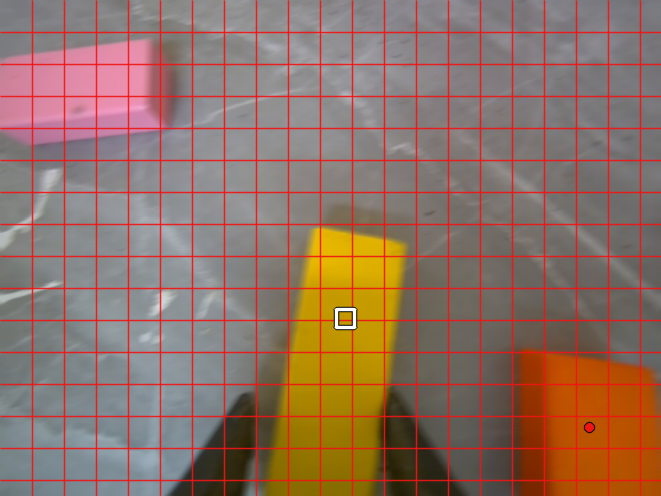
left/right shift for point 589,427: Right: 72 mm
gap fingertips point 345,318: 33 mm
